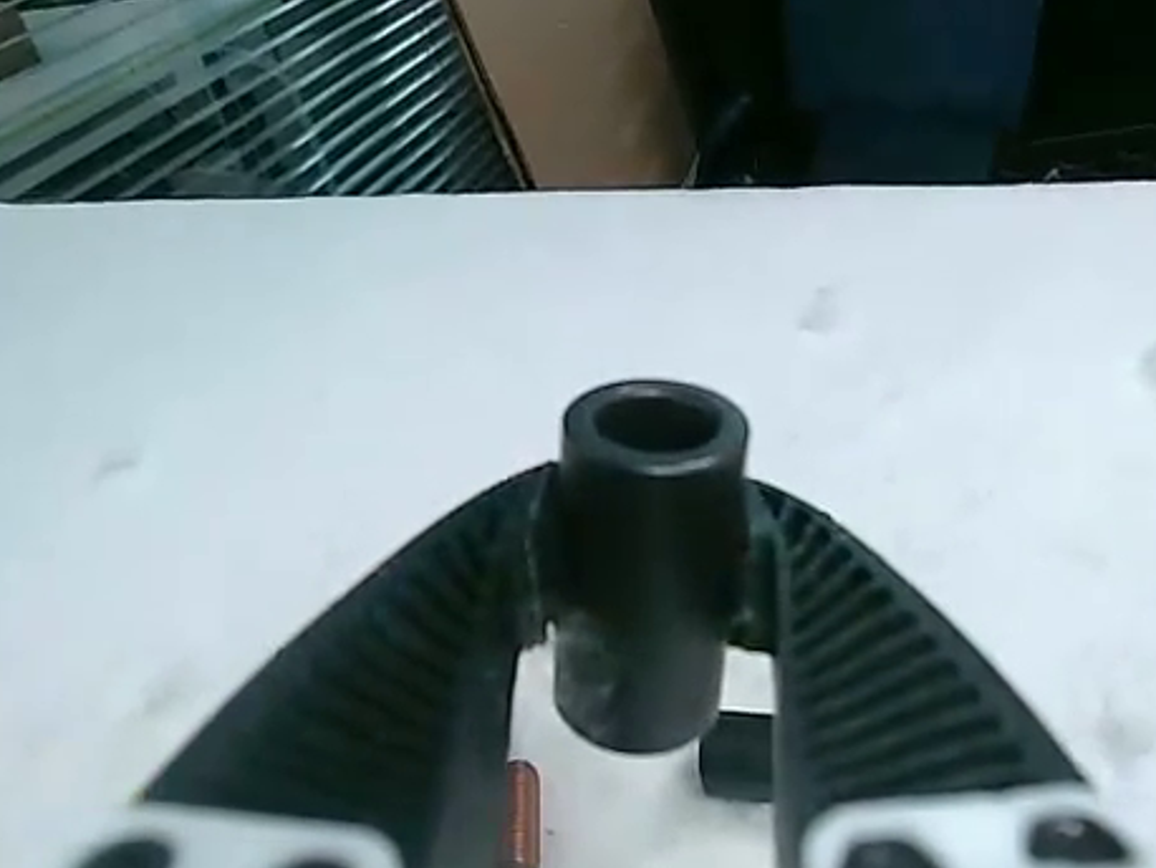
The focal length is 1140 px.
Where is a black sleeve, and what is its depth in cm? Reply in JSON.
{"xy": [647, 558], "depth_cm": 11.9}
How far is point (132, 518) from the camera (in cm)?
33.4
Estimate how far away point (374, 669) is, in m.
0.10
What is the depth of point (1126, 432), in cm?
28.0
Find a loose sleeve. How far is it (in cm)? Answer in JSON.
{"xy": [740, 753], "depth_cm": 22.2}
